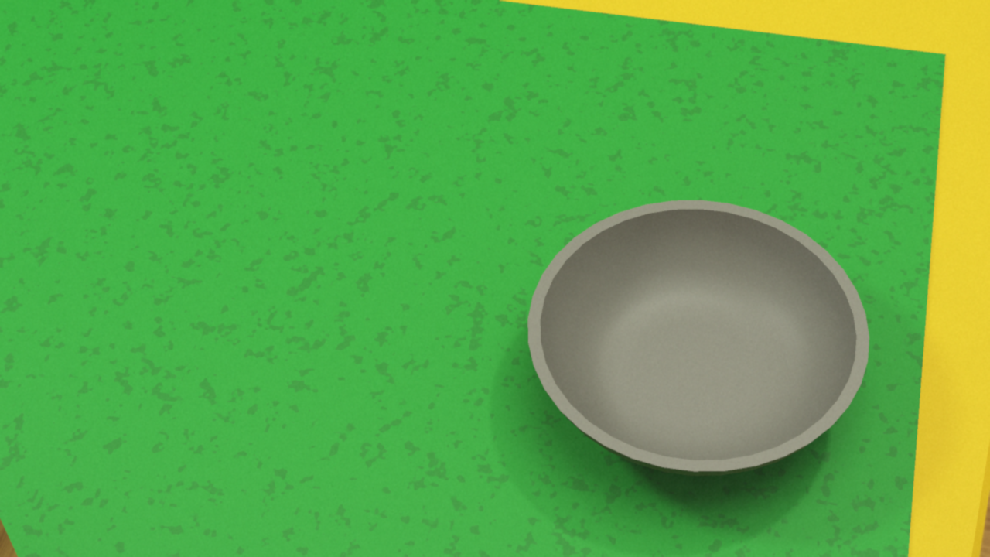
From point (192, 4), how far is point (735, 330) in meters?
0.199

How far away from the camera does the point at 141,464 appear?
443mm

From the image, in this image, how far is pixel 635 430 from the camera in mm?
440

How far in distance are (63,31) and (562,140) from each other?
155 mm

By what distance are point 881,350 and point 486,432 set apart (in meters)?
0.102

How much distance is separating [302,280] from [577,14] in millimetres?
124

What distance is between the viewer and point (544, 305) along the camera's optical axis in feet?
1.455

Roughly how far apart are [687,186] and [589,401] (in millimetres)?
82

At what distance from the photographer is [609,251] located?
0.460m

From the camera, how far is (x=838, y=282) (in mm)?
444

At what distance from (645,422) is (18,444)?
154 millimetres

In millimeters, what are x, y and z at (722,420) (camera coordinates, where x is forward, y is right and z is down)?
(442, 55, 34)

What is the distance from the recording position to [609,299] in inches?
18.15

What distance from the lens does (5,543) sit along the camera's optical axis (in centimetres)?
40.6

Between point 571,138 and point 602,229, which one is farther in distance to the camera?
point 571,138

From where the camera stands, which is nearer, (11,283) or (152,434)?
(152,434)

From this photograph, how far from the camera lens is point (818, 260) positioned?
0.450m

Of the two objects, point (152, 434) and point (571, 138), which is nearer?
point (152, 434)

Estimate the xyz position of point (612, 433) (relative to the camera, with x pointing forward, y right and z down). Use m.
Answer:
(0.433, 0.028, 0.037)

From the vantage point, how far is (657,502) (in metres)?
0.432

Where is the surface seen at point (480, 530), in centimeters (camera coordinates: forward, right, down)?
(42.9, -0.3, 5.9)
